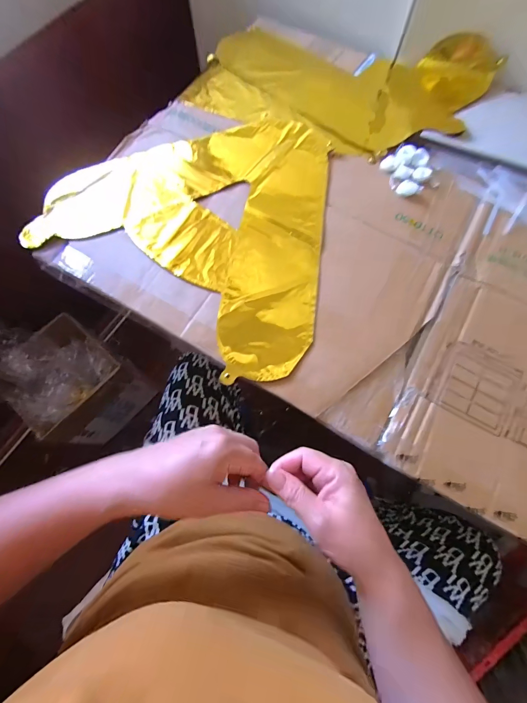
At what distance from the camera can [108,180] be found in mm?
446

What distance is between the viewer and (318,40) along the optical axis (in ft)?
1.835

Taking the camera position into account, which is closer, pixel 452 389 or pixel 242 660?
pixel 242 660

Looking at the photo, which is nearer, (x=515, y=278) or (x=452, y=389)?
(x=452, y=389)

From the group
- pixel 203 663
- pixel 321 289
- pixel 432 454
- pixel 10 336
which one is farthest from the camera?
pixel 10 336

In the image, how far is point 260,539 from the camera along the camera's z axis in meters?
0.370

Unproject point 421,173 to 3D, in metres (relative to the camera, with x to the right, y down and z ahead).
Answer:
(0.215, -0.242, 0.431)

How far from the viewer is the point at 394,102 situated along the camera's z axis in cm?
49.1

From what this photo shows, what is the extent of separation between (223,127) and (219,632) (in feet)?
1.915

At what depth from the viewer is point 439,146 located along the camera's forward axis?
1.460 feet

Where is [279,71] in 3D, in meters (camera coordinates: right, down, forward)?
(0.027, -0.466, 0.526)

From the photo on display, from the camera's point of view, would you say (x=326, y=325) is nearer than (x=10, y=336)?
Yes

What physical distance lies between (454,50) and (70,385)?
41.13 inches

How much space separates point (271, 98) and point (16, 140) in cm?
50.3

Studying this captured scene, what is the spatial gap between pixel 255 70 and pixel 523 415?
633 mm

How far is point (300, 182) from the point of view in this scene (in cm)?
43.1

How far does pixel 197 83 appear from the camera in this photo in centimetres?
51.3

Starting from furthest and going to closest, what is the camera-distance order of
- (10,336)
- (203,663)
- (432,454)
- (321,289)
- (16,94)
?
1. (10,336)
2. (16,94)
3. (321,289)
4. (432,454)
5. (203,663)

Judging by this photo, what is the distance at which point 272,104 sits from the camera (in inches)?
19.54

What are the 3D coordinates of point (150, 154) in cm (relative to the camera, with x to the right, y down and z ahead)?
(-15.9, -27.8, 44.7)

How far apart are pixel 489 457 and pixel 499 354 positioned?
0.114m

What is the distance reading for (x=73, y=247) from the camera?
0.415 m

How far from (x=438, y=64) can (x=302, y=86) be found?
216mm
